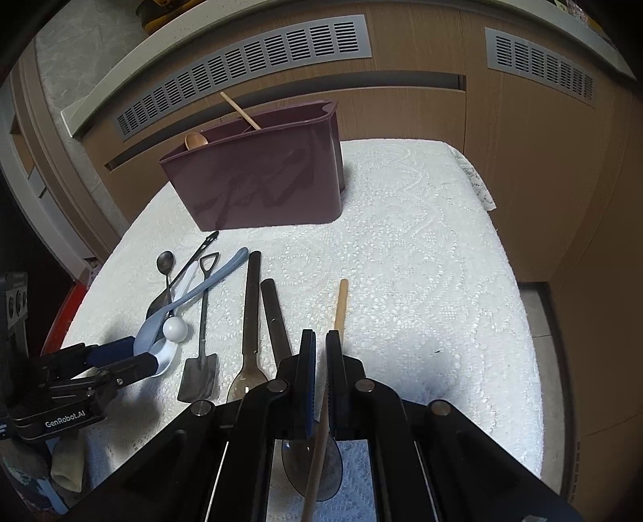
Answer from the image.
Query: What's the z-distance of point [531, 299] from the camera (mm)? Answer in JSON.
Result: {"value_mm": 622}
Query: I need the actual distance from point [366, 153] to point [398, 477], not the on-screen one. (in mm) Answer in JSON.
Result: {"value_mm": 377}
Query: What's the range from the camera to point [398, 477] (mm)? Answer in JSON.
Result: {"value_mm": 41}
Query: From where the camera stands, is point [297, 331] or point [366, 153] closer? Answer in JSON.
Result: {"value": "point [297, 331]"}
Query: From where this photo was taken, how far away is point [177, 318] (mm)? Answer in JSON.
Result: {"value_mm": 180}
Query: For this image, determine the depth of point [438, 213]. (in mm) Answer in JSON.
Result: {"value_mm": 223}
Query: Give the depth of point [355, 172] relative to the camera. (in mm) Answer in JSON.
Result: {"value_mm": 300}
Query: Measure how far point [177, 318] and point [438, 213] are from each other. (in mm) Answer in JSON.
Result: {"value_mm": 260}
